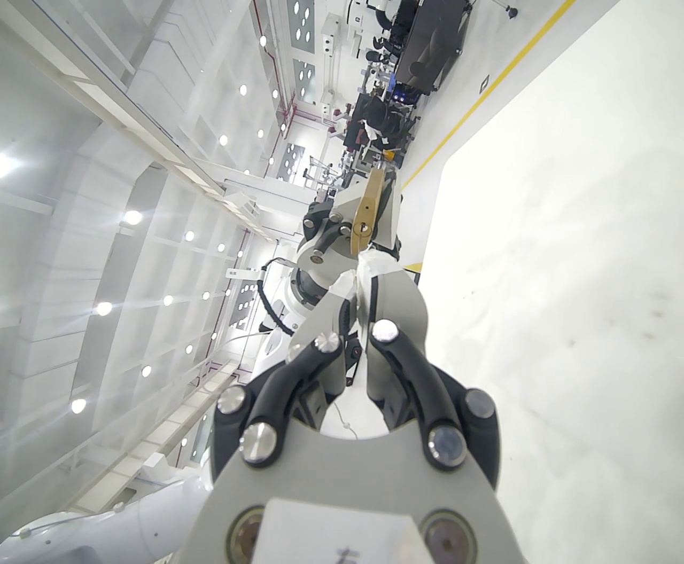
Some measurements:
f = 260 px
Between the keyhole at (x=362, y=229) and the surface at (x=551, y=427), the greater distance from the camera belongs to the surface at (x=551, y=427).
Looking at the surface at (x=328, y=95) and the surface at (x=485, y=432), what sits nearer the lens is the surface at (x=485, y=432).
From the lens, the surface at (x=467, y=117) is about 2440 millimetres away.
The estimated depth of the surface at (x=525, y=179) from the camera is 361 millimetres.
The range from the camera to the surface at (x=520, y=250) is 337 millimetres.
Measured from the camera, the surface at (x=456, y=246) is 505 millimetres away.
